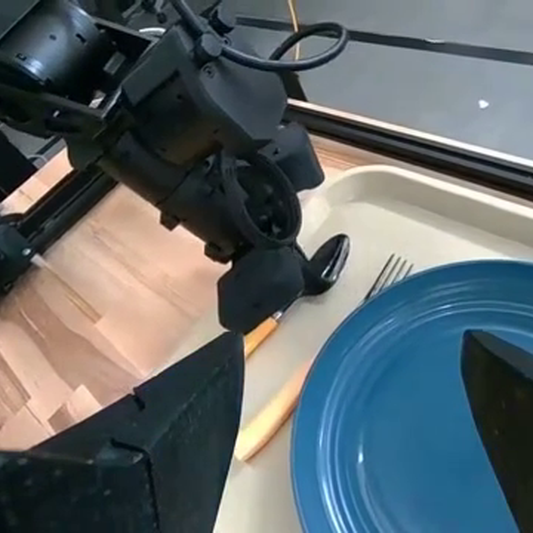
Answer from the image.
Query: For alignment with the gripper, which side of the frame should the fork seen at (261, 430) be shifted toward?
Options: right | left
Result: right
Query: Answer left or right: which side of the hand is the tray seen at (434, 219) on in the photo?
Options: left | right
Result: right
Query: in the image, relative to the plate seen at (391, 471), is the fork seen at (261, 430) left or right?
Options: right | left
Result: left
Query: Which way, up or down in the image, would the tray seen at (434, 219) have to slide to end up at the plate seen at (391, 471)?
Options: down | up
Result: down
